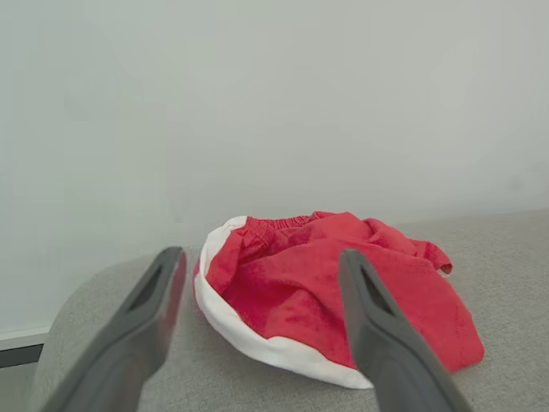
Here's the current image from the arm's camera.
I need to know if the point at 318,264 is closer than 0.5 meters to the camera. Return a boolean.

True

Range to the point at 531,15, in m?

It's about 0.660 meters away.

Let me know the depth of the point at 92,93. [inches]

Close to 20.0 inches.

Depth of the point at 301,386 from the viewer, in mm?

Roughly 237 millimeters from the viewpoint.

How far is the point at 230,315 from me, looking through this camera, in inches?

That's 8.1 inches.

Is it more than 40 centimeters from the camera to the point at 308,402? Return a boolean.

False

